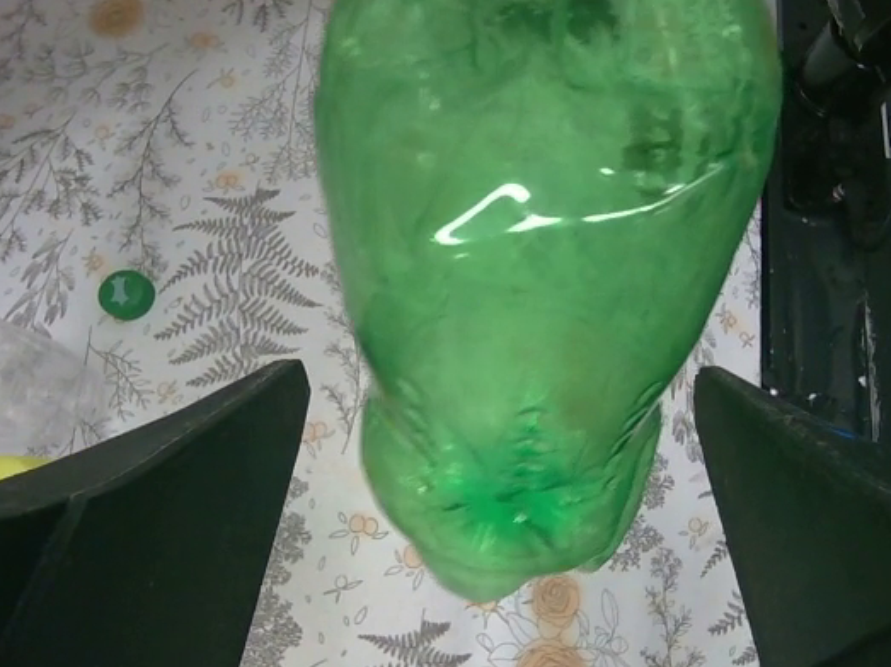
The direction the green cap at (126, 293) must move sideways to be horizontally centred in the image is right.
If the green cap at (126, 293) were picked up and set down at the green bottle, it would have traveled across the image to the right.
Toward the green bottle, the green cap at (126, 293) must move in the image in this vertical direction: up.
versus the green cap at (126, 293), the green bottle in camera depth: closer
